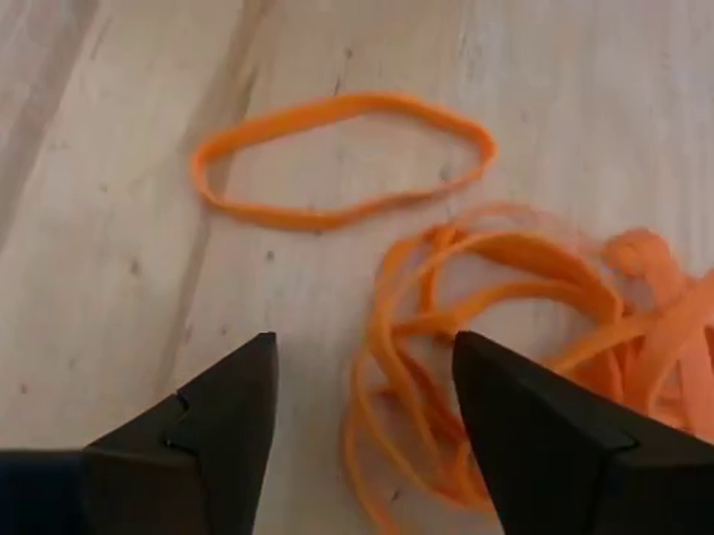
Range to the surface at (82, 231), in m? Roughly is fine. Roughly 0.11 metres from the viewpoint.
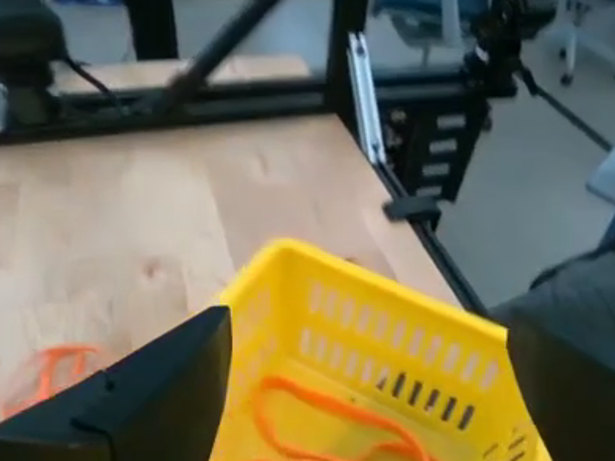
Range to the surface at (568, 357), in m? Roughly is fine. Roughly 0.08 metres from the viewpoint.
